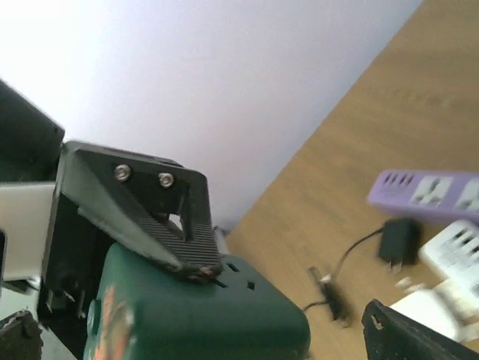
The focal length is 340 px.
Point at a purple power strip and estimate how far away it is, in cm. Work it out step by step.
Position in the image: (437, 196)
Edges: (422, 219), (424, 171)
Apparent span = √((424 - 422)² + (219 - 171)²) = 48 px
Physical span ≈ 5.5 cm
Depth = focal length × physical span / apparent span = 340 × 5.5 / 48 = 39.0 cm
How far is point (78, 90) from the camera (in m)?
0.63
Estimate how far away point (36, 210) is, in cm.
16.4
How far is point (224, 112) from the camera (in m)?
0.69
